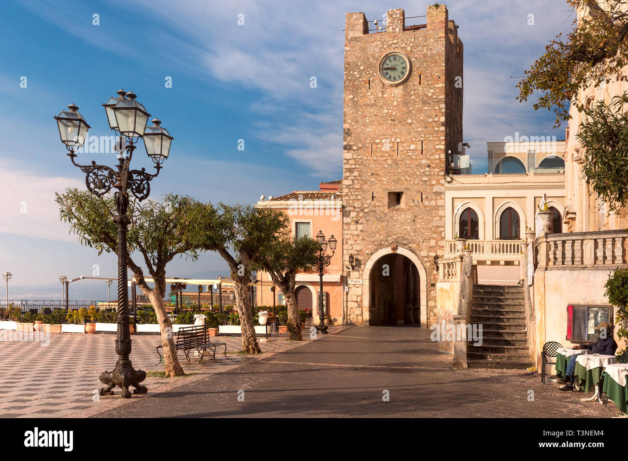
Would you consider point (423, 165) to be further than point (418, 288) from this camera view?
No

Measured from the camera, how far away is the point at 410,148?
3312cm

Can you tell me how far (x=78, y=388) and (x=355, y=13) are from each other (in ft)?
97.6

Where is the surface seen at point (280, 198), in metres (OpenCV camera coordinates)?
(-2.33, -2.20, 37.78)

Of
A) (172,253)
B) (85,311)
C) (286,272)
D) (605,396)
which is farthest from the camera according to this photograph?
(85,311)

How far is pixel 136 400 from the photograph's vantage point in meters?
10.4

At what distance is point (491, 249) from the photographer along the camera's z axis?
94.2 ft

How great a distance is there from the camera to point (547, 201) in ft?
99.0

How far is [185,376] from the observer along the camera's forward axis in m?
13.5

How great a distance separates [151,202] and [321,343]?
11318 mm

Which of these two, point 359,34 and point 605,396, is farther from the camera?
point 359,34

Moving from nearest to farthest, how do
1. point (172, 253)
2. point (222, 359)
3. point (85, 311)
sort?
point (172, 253) → point (222, 359) → point (85, 311)

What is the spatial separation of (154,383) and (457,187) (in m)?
23.8

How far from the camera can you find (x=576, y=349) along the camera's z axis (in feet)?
37.4

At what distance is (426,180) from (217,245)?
18574 millimetres

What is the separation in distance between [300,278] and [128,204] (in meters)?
24.3

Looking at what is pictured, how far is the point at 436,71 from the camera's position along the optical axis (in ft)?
108

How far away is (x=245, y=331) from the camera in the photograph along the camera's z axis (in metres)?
18.0

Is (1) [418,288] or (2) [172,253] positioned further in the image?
(1) [418,288]

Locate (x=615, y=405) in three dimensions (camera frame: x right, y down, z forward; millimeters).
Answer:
(5218, 3037, 9414)

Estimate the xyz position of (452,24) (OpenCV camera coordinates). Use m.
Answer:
(8.82, -13.11, 34.56)
